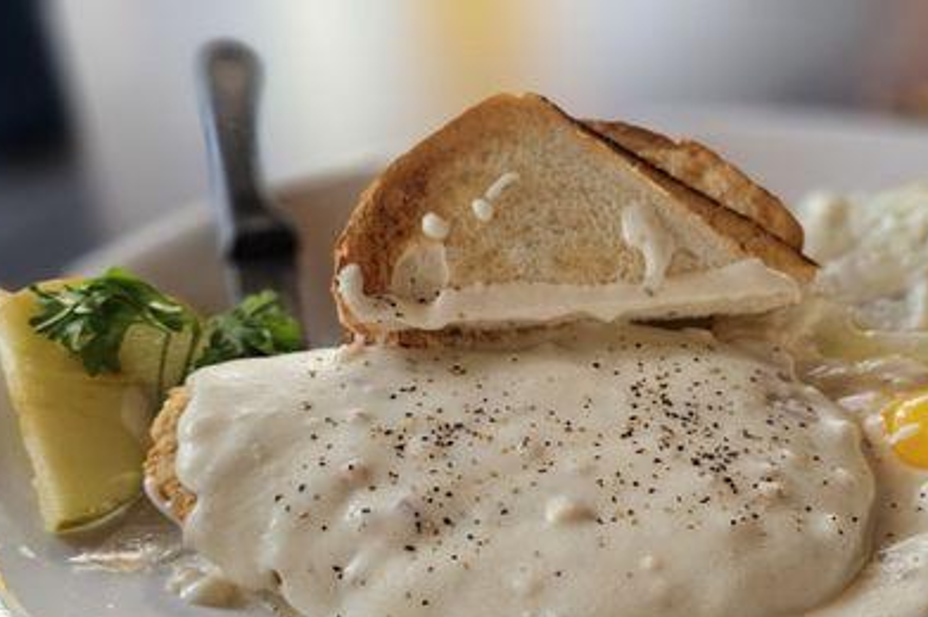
What's the span of the toasted bread slice at column 544, row 233 along its longest direction? Measure in inches. Answer in JSON. Answer: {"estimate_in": 4.7}
From the camera, how far is the green herb garnish at column 162, row 314? Measure in inches. Answer in JSON. Answer: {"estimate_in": 21.1}
Need the green herb garnish at column 162, row 314's length. Measure in inches. Answer in JSON. Answer: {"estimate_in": 2.7}
distance from the toasted bread slice at column 544, row 233 to the green herb garnish at column 162, row 314? Measure in inches. Answer in JSON. Answer: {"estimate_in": 4.0}
